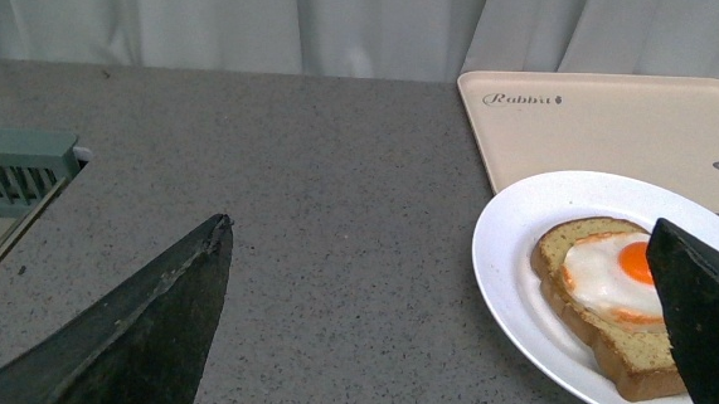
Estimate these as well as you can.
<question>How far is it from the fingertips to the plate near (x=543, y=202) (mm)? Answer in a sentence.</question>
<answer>The fingertips are 346 millimeters from the plate near (x=543, y=202).</answer>
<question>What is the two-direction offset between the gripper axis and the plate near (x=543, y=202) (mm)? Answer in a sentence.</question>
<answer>In the gripper's frame, pointing the fingers straight at the plate near (x=543, y=202) calls for a shift of 120 millimeters right and 190 millimeters down.</answer>
